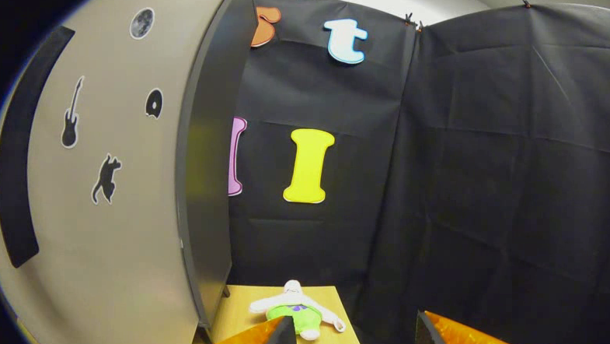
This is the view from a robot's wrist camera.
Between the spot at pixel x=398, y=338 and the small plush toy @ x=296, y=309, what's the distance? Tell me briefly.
Around 711 mm.

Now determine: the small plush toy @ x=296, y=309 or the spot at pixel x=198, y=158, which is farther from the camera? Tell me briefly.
Looks like the small plush toy @ x=296, y=309.

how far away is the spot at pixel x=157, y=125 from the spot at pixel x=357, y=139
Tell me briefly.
Close to 808 mm.

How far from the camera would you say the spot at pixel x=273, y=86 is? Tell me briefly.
Around 901 mm.

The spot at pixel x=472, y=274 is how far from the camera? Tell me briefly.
Approximately 601 mm.

